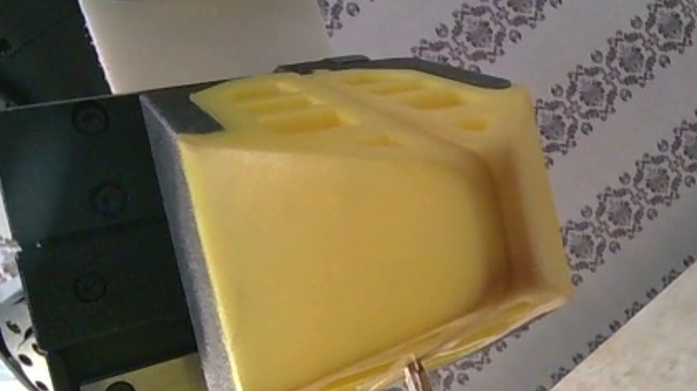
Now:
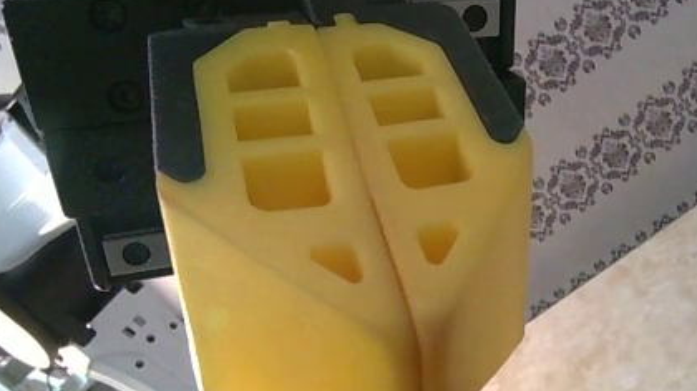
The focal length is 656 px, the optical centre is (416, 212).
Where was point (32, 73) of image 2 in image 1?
moved
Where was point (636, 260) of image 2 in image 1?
[572, 384]
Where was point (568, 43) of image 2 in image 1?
hidden
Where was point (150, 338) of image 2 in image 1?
out of view
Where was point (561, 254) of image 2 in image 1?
[501, 382]
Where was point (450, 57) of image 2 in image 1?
moved
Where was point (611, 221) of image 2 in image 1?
[547, 345]
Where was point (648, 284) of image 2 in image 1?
out of view
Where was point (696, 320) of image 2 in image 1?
out of view
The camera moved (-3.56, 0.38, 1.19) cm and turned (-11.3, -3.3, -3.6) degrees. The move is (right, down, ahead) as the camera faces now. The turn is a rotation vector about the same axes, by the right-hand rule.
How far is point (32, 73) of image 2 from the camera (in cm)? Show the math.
In image 1: it moved, so can't triangulate
Depth by eye ≈ 11.7 cm
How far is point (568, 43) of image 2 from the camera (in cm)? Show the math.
In image 1: hidden, so can't triangulate
Depth by eye ≈ 70.5 cm
